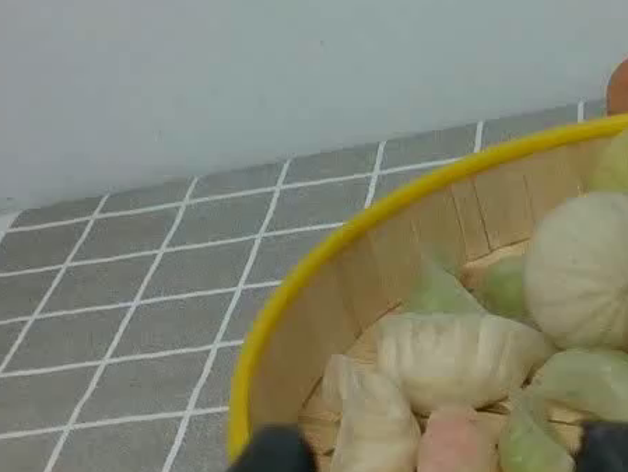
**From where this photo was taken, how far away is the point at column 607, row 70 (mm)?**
~565 millimetres

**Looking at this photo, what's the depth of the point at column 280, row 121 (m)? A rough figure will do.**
~0.60 metres

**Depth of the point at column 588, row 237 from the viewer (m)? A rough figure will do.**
~0.36 metres

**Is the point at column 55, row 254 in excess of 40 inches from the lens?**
no

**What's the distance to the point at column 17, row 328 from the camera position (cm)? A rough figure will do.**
~54 centimetres

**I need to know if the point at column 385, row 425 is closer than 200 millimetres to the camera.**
no

